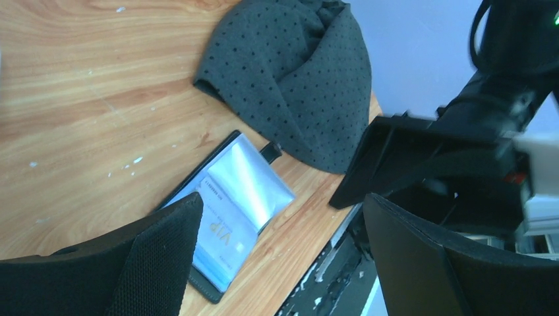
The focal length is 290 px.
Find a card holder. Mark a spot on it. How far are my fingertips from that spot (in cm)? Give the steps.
Where the fingertips would meet: at (283, 196), depth ~ 14.9 cm
Card holder: at (235, 181), depth ~ 31.2 cm
Ahead = object depth - fingertip depth = 31.2 - 14.9 = 16.3 cm
Right of the fingertips ~ -5.3 cm
Down from the fingertips ~ 0.4 cm
Total distance = sqrt(ahead**2 + right**2 + down**2) = sqrt(16.3**2 + (-5.3)**2 + 0.4**2) = 17.1 cm
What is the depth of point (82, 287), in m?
0.060
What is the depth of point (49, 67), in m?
0.220
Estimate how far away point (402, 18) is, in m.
0.655
